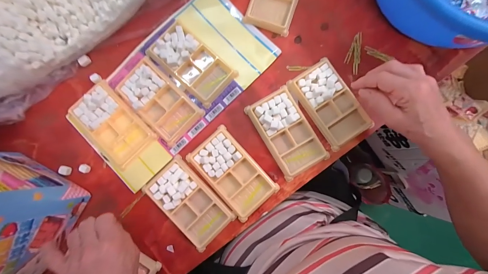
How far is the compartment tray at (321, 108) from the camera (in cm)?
35.9
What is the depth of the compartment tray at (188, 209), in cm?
34.7
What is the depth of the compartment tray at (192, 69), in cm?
36.1
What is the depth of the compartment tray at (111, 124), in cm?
36.1
